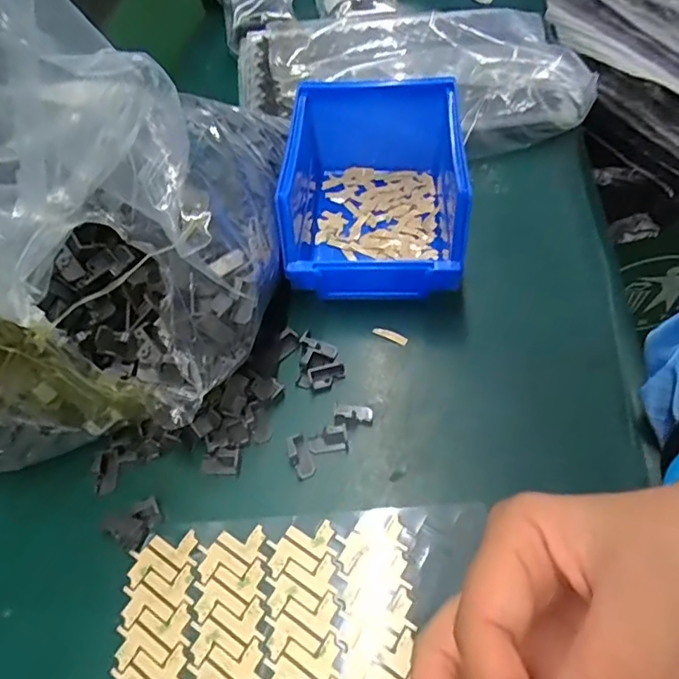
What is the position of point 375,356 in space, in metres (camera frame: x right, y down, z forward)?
(0.021, 0.010, 0.320)

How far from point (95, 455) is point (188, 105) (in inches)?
7.75

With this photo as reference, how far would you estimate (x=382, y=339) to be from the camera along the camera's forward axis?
0.326m

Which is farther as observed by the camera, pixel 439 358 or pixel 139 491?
pixel 439 358

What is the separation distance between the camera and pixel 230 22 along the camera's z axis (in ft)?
1.696

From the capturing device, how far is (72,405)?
257 mm

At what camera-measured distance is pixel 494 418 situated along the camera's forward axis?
0.300 meters

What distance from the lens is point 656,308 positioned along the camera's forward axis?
82.8 cm

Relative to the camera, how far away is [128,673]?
0.775 ft

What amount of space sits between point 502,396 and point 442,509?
7.8 cm

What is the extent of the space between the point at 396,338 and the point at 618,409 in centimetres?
12.6

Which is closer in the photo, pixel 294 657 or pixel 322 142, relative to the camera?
pixel 294 657

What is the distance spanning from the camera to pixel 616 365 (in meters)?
0.303

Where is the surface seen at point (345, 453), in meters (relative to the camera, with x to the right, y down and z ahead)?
(0.003, 0.060, 0.287)

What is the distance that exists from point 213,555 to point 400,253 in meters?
0.215

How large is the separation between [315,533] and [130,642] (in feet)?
0.308

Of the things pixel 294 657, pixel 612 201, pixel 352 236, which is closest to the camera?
pixel 294 657

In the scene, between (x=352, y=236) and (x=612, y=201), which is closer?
(x=352, y=236)

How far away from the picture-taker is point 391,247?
1.195 feet

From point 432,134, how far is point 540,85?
0.091 metres

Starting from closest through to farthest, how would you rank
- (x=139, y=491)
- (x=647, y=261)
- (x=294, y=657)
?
(x=294, y=657)
(x=139, y=491)
(x=647, y=261)

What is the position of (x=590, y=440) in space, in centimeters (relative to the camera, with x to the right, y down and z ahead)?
(13.1, 5.2, 28.3)

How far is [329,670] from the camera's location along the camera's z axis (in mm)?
231
